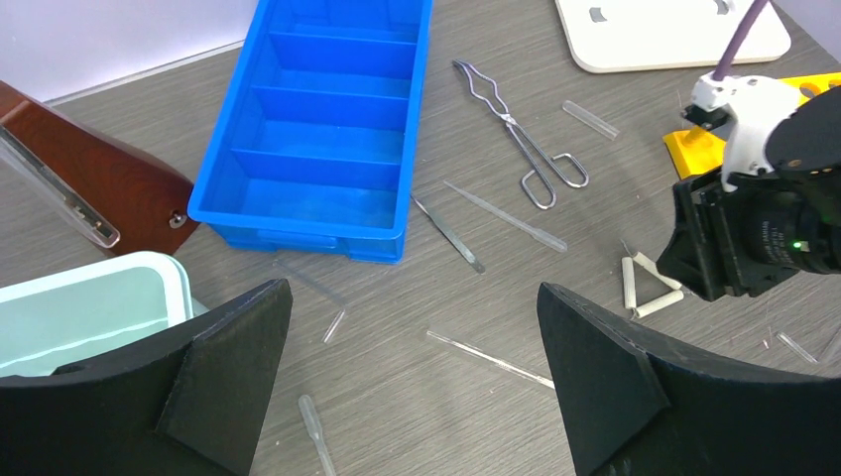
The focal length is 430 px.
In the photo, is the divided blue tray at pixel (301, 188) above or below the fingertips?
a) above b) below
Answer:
a
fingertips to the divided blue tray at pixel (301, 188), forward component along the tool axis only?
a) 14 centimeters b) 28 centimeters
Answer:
b
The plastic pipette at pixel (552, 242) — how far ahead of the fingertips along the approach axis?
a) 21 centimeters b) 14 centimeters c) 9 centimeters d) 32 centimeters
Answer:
a
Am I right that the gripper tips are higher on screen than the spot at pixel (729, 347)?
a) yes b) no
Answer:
a
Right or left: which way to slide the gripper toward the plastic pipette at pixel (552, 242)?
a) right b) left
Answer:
a
